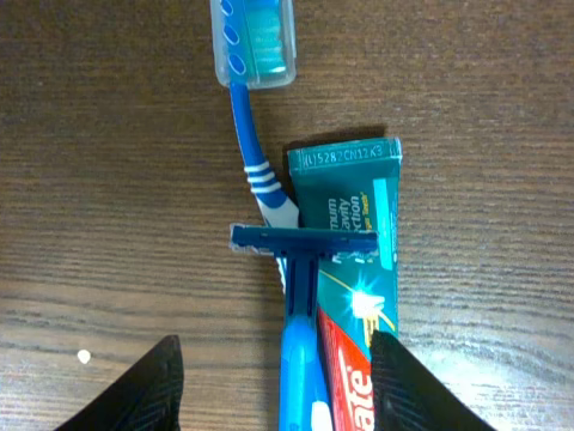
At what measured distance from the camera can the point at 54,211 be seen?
13.7cm

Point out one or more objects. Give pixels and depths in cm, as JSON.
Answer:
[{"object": "blue razor", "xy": [303, 298], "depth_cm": 11.1}, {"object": "toothbrush", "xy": [250, 83], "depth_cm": 11.6}, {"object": "toothpaste tube", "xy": [347, 259], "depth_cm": 12.1}]

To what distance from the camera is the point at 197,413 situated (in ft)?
0.485

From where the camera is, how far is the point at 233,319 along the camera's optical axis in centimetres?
14.1

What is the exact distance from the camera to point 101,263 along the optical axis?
0.458 feet

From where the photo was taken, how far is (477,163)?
131 mm

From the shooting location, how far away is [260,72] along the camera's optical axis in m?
0.115

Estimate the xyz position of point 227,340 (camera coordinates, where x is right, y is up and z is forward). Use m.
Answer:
(-0.022, -0.046, 0.143)

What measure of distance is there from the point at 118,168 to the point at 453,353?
0.136 metres

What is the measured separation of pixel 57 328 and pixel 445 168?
15.3 centimetres

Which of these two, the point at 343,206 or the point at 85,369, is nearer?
the point at 343,206

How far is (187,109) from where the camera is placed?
0.427 feet

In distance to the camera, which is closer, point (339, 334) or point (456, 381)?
point (339, 334)

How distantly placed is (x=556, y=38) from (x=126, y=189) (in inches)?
5.87

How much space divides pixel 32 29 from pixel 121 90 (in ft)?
0.121

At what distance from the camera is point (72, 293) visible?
0.464 ft

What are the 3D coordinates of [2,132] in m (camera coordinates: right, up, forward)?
(-0.102, 0.030, 0.133)
